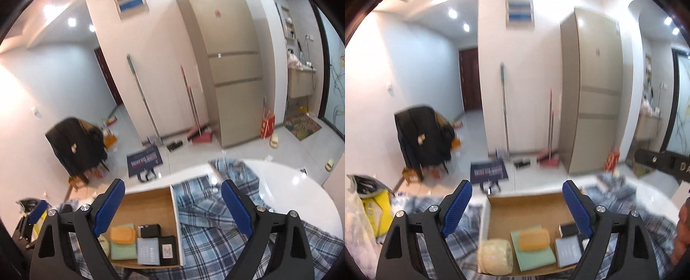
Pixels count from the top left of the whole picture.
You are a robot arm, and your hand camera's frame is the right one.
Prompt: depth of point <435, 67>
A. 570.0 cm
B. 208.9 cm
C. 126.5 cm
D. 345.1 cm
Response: B

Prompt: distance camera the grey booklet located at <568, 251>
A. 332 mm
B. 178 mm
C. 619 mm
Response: B

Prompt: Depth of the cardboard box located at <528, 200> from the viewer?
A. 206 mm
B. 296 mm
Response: B

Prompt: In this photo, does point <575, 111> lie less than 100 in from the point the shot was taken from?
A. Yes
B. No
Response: A

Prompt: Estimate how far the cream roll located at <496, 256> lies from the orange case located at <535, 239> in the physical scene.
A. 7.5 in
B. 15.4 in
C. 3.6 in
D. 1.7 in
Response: C

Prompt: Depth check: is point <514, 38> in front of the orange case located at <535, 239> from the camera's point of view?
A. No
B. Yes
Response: A

